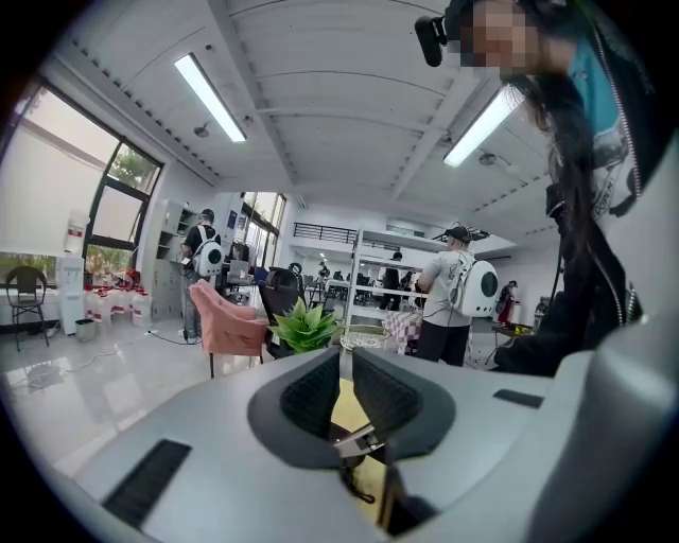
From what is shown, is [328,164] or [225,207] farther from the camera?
[225,207]

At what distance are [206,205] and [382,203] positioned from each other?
11.922 feet

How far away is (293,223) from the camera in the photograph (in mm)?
5412

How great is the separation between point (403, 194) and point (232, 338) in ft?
11.042

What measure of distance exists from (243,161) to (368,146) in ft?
7.117

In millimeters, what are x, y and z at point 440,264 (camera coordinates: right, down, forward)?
(807, -54, 1195)

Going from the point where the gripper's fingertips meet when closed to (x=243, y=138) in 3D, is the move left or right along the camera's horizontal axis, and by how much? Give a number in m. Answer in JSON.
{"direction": "left", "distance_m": 1.157}

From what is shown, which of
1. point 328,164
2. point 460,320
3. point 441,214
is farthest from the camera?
point 441,214

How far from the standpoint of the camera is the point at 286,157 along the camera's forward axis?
2152 millimetres

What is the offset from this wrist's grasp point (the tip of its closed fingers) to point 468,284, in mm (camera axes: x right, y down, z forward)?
(876, 42, 845)

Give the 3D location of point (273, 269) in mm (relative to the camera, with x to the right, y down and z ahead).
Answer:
(-535, -10, 1187)

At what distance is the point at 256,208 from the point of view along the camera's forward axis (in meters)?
4.910

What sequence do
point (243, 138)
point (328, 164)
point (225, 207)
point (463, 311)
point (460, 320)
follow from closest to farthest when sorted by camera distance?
point (463, 311), point (460, 320), point (243, 138), point (328, 164), point (225, 207)

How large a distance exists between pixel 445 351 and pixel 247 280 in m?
4.234

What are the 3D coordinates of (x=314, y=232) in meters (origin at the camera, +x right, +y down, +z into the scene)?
(-0.920, -1.284, 5.215)

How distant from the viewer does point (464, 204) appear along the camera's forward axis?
2.649 m

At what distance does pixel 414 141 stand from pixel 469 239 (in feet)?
4.662

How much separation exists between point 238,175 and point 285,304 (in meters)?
3.189

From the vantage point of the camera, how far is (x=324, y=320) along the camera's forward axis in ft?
1.086

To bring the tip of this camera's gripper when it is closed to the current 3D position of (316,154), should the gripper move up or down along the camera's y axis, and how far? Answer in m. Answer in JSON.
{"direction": "up", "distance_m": 1.833}

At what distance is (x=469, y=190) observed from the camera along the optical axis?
2204 millimetres

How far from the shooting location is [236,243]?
151.99 inches

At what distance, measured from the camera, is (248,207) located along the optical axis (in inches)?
177.30

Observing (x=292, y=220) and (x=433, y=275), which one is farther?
(x=292, y=220)

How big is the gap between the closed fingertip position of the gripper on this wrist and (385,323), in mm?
2019

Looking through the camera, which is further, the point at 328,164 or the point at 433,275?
the point at 328,164

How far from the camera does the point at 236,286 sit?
3531 millimetres
